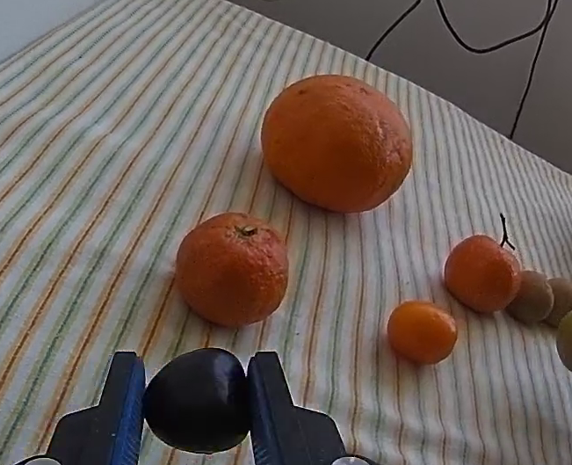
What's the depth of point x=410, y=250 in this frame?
Roughly 26.3 cm
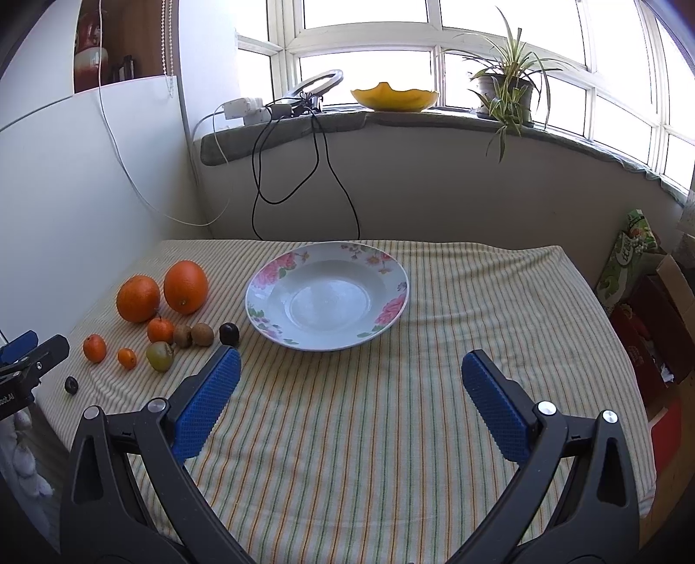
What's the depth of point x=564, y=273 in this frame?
Roughly 29.7 cm
